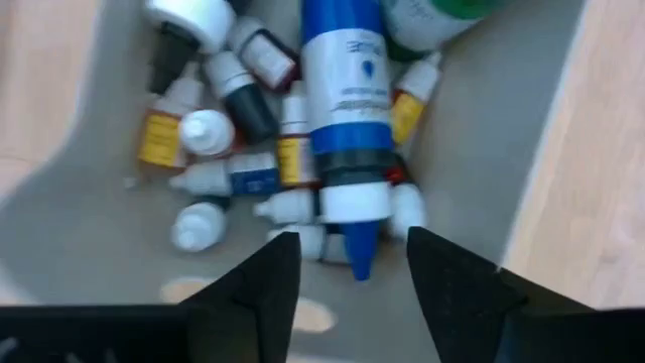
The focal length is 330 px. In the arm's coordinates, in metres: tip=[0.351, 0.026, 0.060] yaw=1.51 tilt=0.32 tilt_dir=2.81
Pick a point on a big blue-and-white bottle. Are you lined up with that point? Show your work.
Big blue-and-white bottle: pixel (344, 120)
Going straight down, the gripper lands at: (345, 225)
Error right in the image ≈ -0.002 m
Error up in the image ≈ 0.042 m
Image right, in the arm's axes = (cos(yaw), sin(yaw)) = (cos(1.51), sin(1.51)) = (0.061, 0.998)
Image up, in the arm's axes = (-sin(yaw), cos(yaw)) = (-0.998, 0.061)
Move = error right * image right + error up * image up = -0.002 * (0.061, 0.998) + 0.042 * (-0.998, 0.061) = (-0.042, 0.001) m
Target = tip + move = (0.351, 0.026) + (-0.042, 0.001) = (0.309, 0.027) m
Length of the move = sqrt((-0.042)^2 + 0.001^2) = 0.042 m
Lined up (within 0.02 m)? 0.042 >= 0.02, so no
